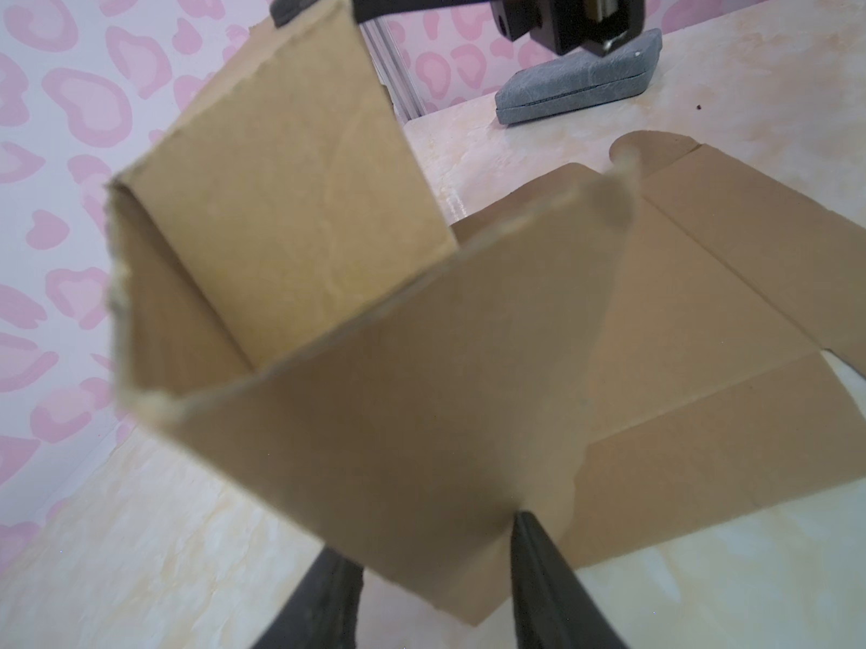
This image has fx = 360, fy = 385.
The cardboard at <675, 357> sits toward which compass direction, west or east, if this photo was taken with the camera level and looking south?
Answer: West
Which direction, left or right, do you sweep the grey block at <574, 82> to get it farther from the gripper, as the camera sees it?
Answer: Right
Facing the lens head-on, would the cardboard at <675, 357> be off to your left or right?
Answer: Left
